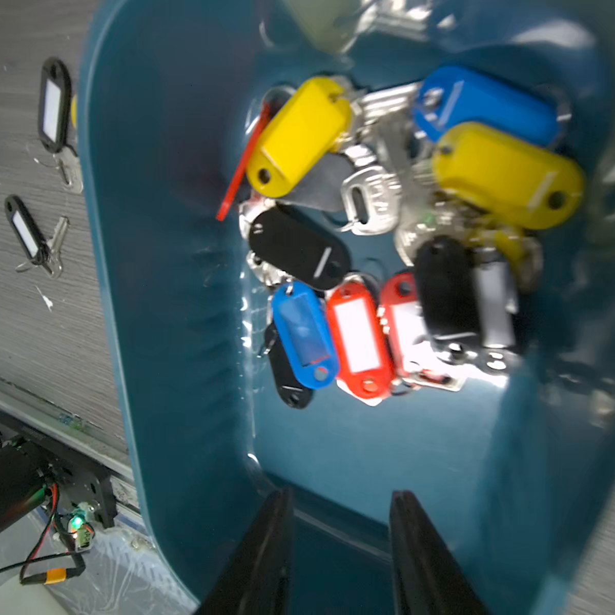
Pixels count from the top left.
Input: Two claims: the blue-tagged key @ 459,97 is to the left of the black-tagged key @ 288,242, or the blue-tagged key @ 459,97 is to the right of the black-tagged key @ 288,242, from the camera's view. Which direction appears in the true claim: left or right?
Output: right
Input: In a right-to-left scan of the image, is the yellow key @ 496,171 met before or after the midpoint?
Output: before
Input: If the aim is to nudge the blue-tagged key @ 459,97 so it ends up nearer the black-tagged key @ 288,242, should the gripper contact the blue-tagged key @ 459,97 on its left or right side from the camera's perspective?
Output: right
